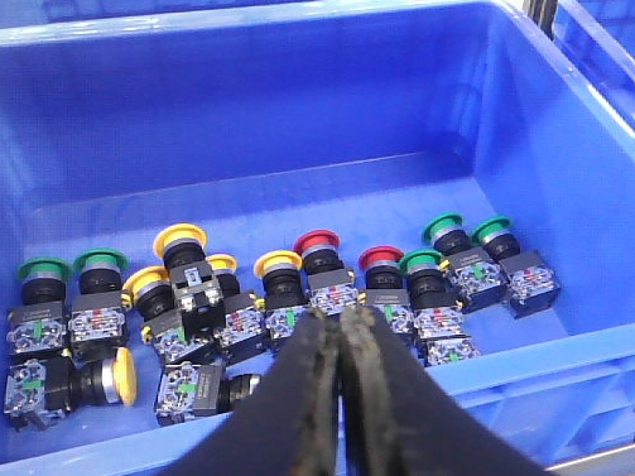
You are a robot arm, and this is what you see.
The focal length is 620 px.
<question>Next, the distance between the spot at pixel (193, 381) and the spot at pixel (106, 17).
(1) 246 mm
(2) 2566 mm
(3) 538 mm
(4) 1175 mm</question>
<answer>(3)</answer>
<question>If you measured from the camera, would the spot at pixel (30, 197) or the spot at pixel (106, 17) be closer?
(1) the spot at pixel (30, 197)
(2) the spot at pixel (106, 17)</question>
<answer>(1)</answer>
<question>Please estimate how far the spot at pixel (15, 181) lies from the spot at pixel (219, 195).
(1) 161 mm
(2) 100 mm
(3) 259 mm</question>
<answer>(1)</answer>
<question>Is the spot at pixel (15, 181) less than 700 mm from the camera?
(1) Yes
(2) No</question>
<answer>(1)</answer>
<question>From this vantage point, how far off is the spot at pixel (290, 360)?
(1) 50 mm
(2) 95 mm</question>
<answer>(2)</answer>
